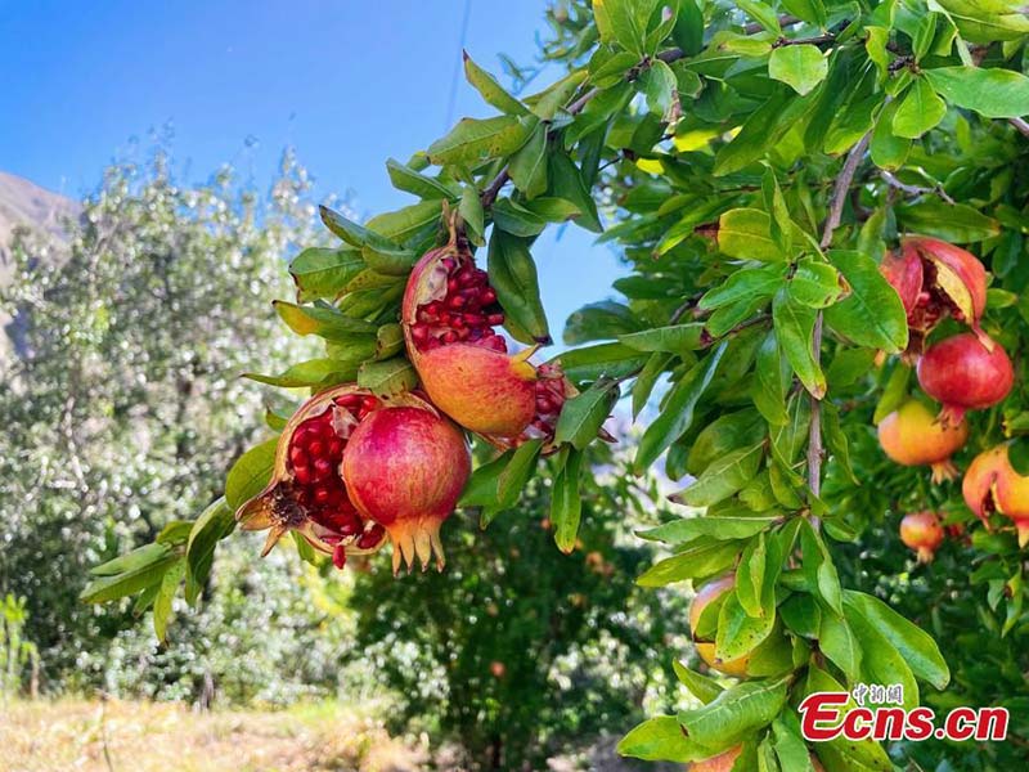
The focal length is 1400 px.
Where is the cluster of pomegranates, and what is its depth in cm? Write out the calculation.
Position in the image: (409, 434)
Opposite edges: (265, 552), (502, 310)
Apparent size = sqrt((502 - 265)^2 + (552 - 310)^2) = 339 px
True size: about 18.2 cm
Distance from the camera = focal length * true size / apparent size = 1400 * 18.2 / 339 = 75.2 cm
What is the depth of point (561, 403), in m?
0.81
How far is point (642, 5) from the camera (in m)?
0.80
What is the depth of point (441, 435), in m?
0.74
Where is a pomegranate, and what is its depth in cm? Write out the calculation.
Position in the image: (320, 476)
Opposite edges: (266, 553), (356, 386)
Apparent size = sqrt((356 - 266)^2 + (553 - 386)^2) = 190 px
True size: about 10.6 cm
Distance from the camera = focal length * true size / apparent size = 1400 * 10.6 / 190 = 78.1 cm
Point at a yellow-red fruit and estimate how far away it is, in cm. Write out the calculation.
Position in the image: (473, 351)
Opposite edges: (417, 264), (530, 436)
Apparent size = sqrt((530 - 417)^2 + (436 - 264)^2) = 206 px
True size: about 11.1 cm
Distance from the camera = focal length * true size / apparent size = 1400 * 11.1 / 206 = 75.4 cm
